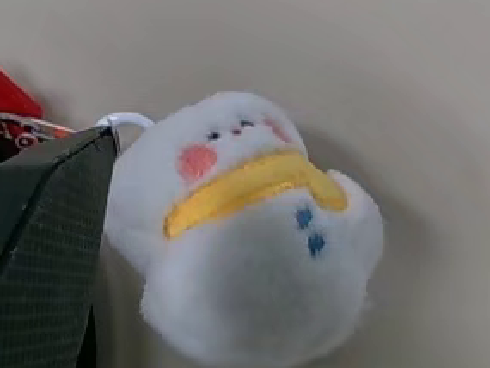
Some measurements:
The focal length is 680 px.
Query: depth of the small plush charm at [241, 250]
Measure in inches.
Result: Close to 5.3in.
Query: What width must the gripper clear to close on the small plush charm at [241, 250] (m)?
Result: About 0.063m across.
